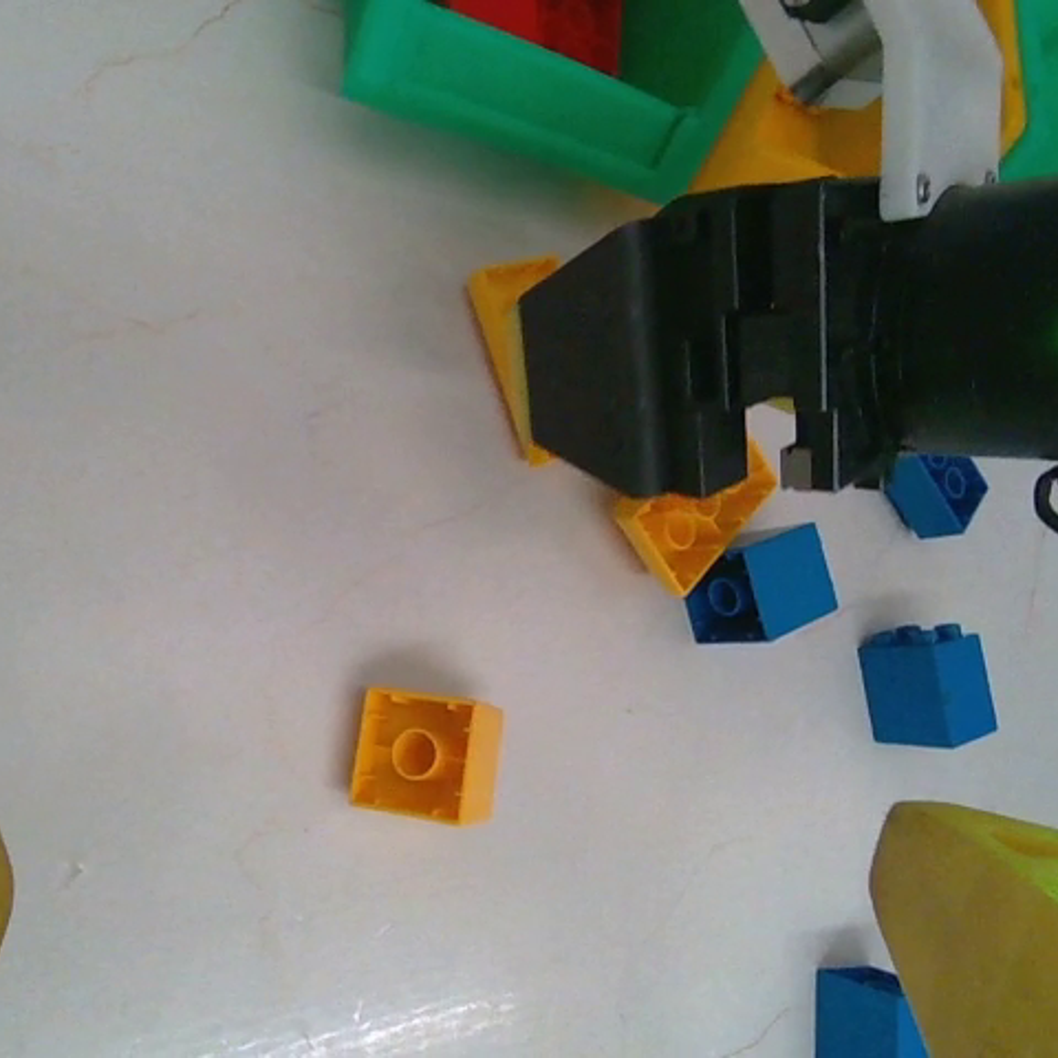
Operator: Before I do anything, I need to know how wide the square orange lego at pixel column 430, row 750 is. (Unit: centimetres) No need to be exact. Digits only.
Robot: 4
